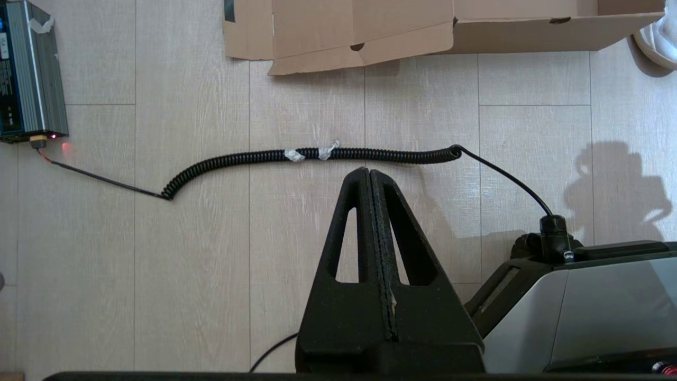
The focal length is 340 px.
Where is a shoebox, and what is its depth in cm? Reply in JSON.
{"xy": [316, 35], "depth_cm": 58.9}
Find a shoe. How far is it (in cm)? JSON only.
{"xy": [657, 36], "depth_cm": 58.0}
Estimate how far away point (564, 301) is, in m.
0.359
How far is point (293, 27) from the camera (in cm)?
60.5
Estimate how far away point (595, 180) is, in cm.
61.1
